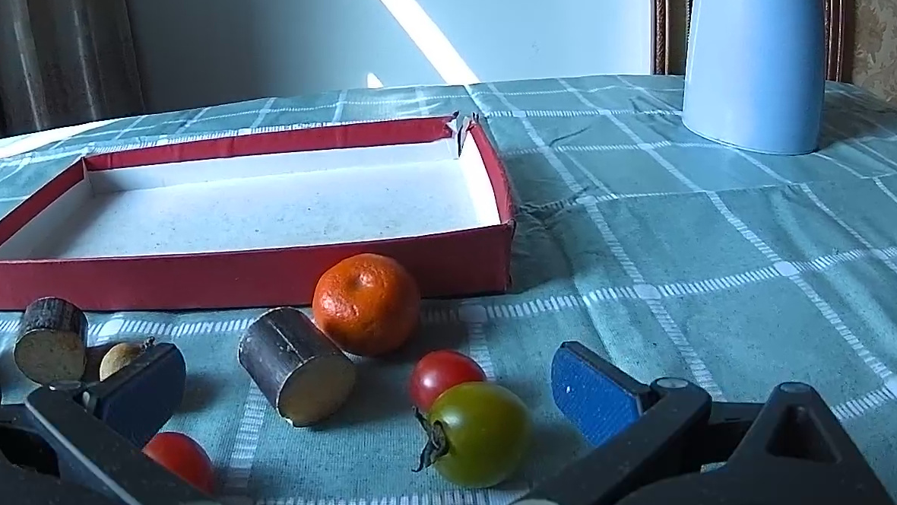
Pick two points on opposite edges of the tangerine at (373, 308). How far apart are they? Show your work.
Real span ≈ 4.3 cm
Edge pixels: (331, 267), (405, 340)
Span in pixels = √((405 − 331)² + (340 − 267)²) = 104 px
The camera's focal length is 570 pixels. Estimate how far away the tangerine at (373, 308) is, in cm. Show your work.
Distance = focal length × real span / span in pixels = 570 × 4.3 / 104 = 23.6 cm
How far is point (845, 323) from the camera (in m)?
0.200
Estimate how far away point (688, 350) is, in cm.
20.9
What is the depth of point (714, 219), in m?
0.310
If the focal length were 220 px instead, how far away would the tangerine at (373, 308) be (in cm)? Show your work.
Distance = focal length × real span / span in pixels = 220 × 4.3 / 104 = 9.1 cm
